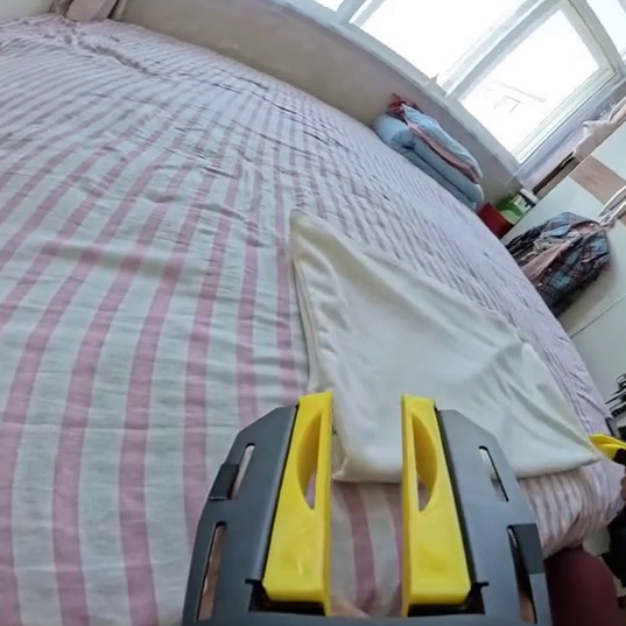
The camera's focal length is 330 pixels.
Depth of point (230, 338) from the viewer in inches? A rough figure will do. Spell it out. Answer: Twelve inches.
Depth of point (337, 335) from the viewer in inches? A rough figure will do. Spell it out. Answer: Fifteen inches.
Depth of point (168, 258) from the viewer in inches? A rough figure will do. Spell it out. Answer: Fourteen inches.
Depth of point (558, 273) from the viewer in inches? A rough figure will do. Spell it out. Answer: Seventy-five inches.
